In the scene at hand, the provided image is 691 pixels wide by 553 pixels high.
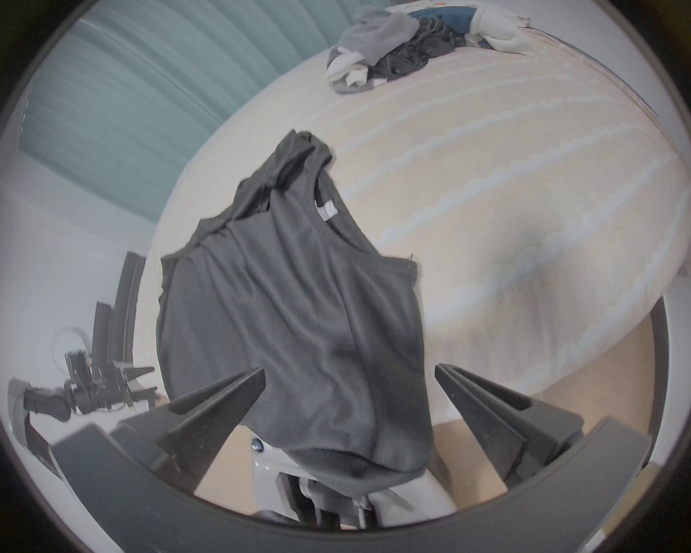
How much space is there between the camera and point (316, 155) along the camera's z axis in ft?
0.706

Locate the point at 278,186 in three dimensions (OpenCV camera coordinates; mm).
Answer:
(-90, -121, 229)

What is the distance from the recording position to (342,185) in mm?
202

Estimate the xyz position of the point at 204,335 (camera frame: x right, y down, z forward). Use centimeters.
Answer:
(-21.5, 9.0, 23.6)

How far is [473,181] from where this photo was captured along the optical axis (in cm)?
13.7

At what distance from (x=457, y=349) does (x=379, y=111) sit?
31.3 cm

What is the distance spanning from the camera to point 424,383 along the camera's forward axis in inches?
4.61

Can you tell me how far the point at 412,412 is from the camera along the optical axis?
0.354ft

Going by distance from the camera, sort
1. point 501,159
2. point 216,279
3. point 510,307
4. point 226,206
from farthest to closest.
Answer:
point 226,206
point 216,279
point 501,159
point 510,307

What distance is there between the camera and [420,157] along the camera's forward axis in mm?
167

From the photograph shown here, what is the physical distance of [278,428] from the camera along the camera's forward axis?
0.149 m

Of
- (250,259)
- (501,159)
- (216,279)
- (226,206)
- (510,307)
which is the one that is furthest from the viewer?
(226,206)

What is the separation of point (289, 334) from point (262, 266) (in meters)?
0.087

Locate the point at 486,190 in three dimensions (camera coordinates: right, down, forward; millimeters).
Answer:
(123, -74, 130)

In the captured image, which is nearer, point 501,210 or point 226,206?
point 501,210

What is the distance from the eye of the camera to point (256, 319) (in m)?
0.191

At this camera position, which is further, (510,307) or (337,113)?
(337,113)

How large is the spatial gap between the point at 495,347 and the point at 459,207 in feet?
0.374

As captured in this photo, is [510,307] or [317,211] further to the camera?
[317,211]

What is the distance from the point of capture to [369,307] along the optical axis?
14.0cm

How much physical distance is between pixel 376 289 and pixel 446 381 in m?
0.084

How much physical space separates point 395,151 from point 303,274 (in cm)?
17.1

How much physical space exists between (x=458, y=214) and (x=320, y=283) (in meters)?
0.134
